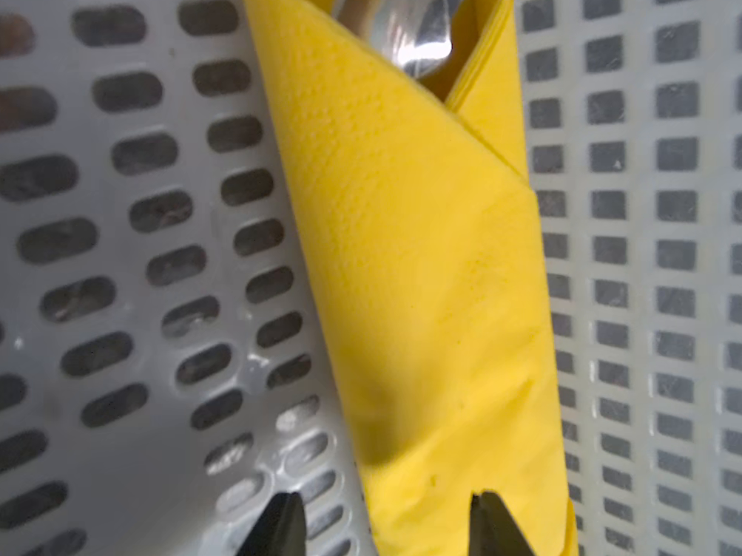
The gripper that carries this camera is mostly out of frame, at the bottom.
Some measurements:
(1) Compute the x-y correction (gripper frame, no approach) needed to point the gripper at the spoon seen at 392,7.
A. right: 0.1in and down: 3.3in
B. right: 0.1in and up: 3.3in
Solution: B
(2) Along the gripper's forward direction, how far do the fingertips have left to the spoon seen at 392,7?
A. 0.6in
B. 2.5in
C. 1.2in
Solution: C
